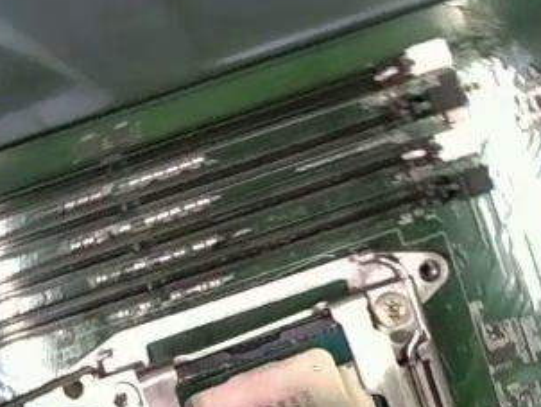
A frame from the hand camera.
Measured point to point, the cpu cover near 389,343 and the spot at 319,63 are 0.071m apart.
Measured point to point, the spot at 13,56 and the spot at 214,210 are 0.076m apart.
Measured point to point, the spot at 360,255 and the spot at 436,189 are 0.025m apart.
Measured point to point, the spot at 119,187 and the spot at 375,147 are 0.064m apart.
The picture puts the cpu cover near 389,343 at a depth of 0.176m.
